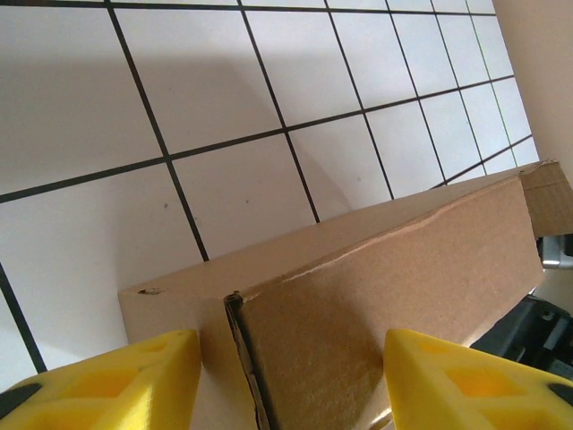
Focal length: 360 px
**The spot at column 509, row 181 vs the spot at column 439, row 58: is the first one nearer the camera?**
yes

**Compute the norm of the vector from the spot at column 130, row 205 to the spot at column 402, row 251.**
16.3 centimeters

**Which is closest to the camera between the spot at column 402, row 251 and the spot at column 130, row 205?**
the spot at column 402, row 251

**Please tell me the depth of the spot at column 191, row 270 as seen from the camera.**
19.3 centimeters

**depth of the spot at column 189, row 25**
24.6 centimeters

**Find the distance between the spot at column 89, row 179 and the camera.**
19.7 centimeters

